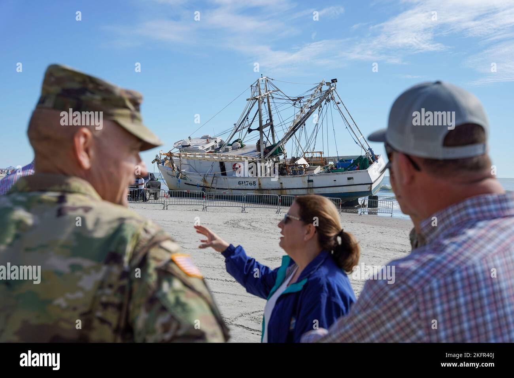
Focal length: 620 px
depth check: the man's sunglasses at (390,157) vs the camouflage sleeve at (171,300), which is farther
the man's sunglasses
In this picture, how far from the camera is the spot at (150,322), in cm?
111.5 cm
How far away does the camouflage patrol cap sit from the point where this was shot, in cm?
117.9 cm
